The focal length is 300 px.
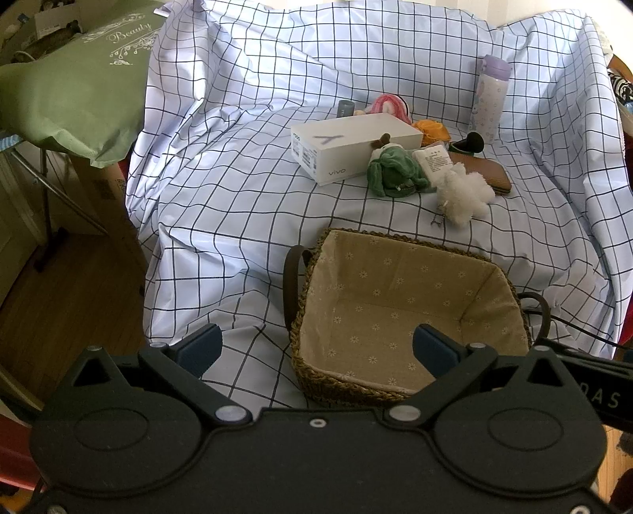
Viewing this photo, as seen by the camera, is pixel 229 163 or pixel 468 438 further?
pixel 229 163

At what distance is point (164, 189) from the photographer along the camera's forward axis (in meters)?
0.397

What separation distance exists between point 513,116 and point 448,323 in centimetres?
48.6

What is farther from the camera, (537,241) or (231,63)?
(231,63)

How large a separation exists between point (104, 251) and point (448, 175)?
137.8 centimetres

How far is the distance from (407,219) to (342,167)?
0.360 ft

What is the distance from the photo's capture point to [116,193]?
51.4 centimetres

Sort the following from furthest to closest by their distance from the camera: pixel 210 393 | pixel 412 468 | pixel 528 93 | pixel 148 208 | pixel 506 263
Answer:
pixel 528 93, pixel 148 208, pixel 506 263, pixel 210 393, pixel 412 468

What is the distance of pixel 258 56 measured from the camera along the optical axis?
50.5 centimetres

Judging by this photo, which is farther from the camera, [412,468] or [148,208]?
[148,208]

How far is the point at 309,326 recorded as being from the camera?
0.804 feet

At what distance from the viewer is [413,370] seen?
299mm

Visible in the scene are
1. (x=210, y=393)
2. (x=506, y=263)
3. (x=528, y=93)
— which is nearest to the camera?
(x=210, y=393)

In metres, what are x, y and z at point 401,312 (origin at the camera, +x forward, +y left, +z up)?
(0.356, -0.104, -0.070)

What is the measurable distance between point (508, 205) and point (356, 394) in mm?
331

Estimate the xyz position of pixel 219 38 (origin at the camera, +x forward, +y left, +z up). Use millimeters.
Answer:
(476, 212, 465)

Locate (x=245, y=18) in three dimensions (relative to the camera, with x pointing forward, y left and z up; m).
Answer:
(0.482, 0.164, 0.532)

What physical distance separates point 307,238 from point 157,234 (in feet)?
0.740

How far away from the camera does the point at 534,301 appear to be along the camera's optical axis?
0.972 ft

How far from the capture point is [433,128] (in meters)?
0.421

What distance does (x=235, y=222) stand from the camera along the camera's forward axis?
348mm

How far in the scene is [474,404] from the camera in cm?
5.6

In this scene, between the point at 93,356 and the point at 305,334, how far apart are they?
0.179 meters
